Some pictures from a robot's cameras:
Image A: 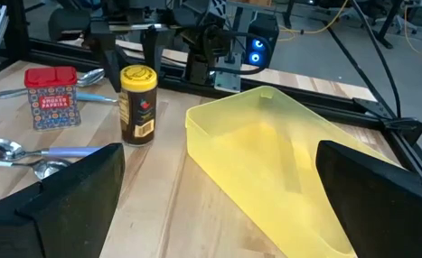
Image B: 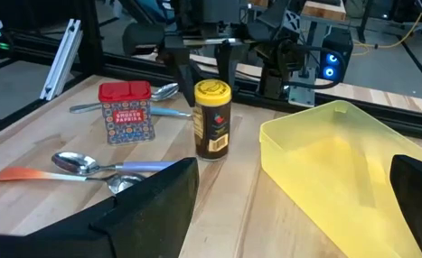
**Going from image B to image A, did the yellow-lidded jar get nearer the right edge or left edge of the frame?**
Left edge.

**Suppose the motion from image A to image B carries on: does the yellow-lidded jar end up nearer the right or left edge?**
Right.

